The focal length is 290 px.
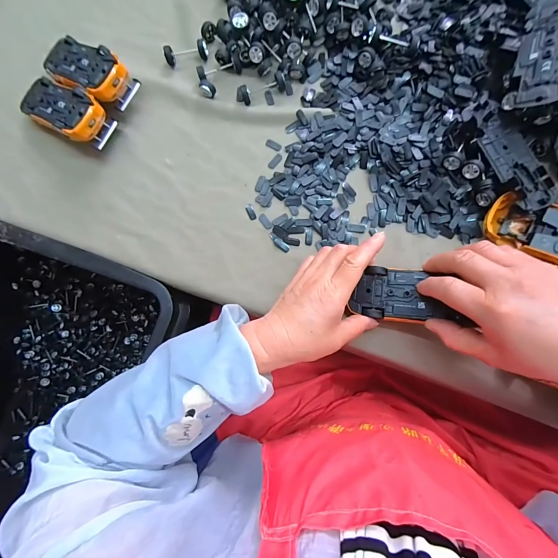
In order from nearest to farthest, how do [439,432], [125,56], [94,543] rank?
1. [94,543]
2. [125,56]
3. [439,432]

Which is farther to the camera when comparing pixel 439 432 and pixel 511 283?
pixel 439 432

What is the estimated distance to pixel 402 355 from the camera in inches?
11.99

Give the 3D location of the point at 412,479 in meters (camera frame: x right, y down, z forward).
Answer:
(0.102, 0.153, 0.223)

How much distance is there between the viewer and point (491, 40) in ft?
1.04

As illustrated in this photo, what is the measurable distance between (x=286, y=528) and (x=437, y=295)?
20.5cm

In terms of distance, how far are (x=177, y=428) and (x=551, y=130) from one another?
1.514 feet

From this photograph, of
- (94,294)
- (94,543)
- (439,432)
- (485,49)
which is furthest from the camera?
(94,294)

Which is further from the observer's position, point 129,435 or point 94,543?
point 129,435

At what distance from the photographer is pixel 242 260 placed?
0.34 metres

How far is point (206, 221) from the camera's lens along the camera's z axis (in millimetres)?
346

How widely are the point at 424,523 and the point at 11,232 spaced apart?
0.52m

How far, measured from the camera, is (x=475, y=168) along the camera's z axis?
302 millimetres

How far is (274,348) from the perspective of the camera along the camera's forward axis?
26.0 cm

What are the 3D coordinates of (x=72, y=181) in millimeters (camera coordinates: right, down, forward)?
(-254, -120, 360)

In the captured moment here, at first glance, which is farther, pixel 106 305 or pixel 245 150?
pixel 106 305

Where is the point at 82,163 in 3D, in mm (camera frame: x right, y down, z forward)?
(-244, -143, 364)

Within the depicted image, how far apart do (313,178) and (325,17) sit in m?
0.19

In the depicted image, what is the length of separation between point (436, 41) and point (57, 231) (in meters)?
0.49

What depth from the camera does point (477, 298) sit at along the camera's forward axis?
0.702 feet

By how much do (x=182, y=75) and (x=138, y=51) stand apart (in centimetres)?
6.6

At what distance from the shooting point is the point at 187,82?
14.37 inches

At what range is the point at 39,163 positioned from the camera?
1.210 feet
